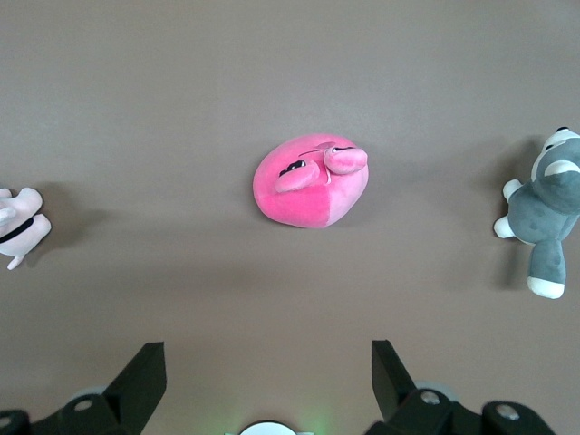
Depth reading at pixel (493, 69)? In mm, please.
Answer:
Around 619 millimetres
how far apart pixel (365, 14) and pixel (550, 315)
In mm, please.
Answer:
Around 679 millimetres
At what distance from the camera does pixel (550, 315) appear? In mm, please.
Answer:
Around 695 millimetres
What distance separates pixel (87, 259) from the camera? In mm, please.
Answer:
Around 660 millimetres
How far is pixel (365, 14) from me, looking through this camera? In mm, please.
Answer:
Around 601 millimetres
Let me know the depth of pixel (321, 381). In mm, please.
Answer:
Around 708 millimetres
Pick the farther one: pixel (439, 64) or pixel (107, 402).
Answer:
Pixel (439, 64)
